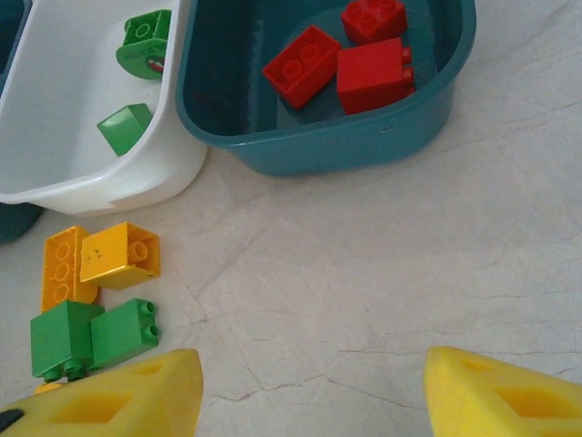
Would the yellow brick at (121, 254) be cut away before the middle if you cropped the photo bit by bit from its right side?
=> no
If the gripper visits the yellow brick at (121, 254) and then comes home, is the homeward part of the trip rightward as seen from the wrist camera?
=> yes
